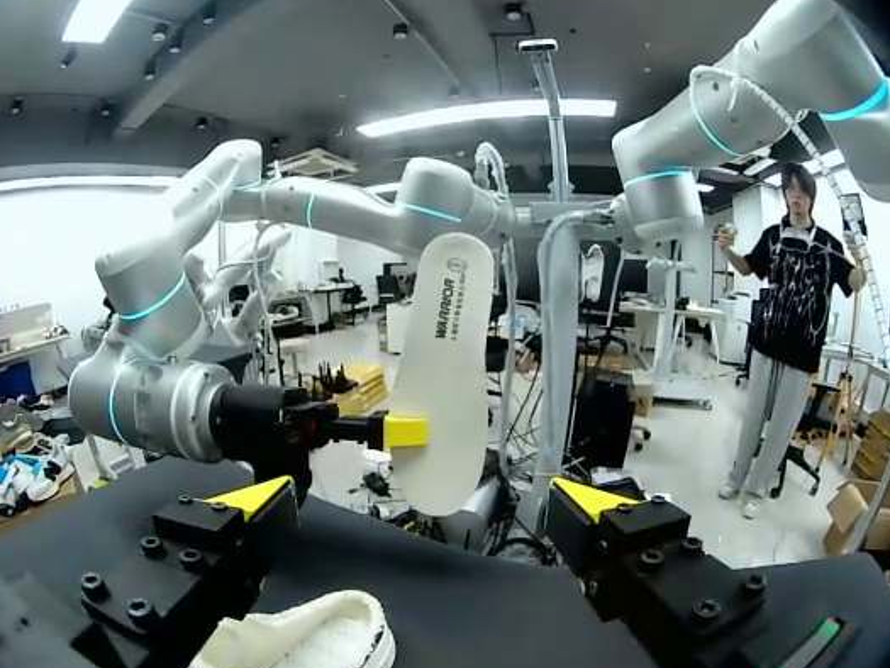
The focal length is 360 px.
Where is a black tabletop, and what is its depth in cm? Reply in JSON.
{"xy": [490, 628], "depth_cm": 24.9}
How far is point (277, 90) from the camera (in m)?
3.155
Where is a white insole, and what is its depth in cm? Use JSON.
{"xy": [446, 341], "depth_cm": 30.0}
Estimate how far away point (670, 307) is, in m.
2.888
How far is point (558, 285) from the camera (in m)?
0.887
